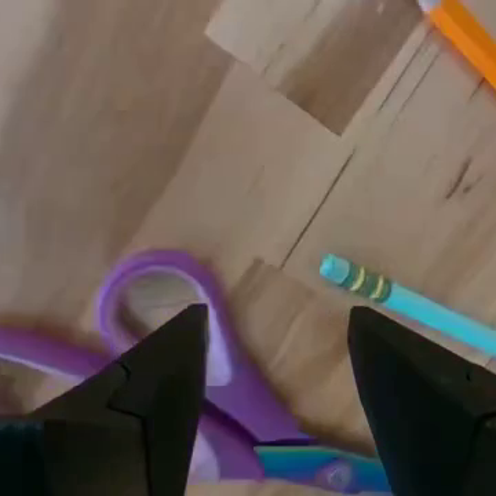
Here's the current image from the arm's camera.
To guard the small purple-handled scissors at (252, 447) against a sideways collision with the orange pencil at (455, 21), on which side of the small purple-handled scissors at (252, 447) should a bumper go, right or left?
right

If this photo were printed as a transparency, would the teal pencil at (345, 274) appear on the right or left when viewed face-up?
right

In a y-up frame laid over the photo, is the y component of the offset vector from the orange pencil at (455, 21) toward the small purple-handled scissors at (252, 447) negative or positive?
negative

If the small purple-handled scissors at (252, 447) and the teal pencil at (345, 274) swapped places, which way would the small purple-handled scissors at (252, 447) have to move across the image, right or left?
right

